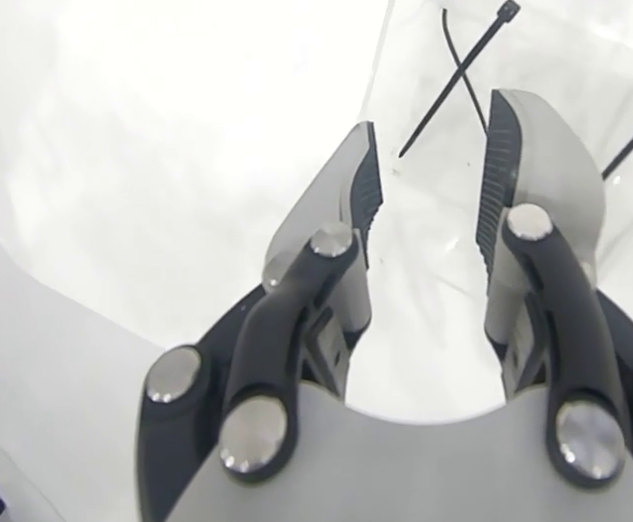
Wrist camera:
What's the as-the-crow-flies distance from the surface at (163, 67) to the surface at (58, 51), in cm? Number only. 8.2
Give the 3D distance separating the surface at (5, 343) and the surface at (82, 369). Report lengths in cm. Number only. 60.1
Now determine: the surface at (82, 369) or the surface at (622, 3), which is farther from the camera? surface at (82, 369)
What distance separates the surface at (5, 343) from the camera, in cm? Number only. 297.9
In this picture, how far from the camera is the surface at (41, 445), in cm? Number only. 357.0
